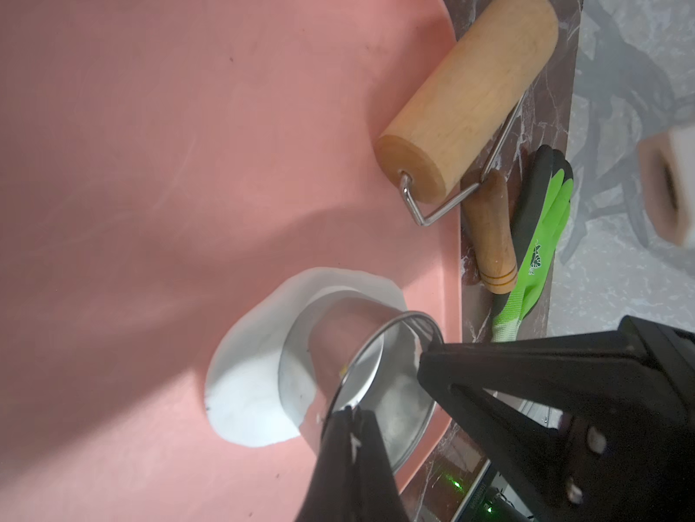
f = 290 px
(1) From the tips of the fingers, how far is it to the wooden roller at column 442, row 127?
Solution: Approx. 11.0 cm
(2) From the tips of the fingers, how far is it to the green glove?
Solution: Approx. 30.4 cm
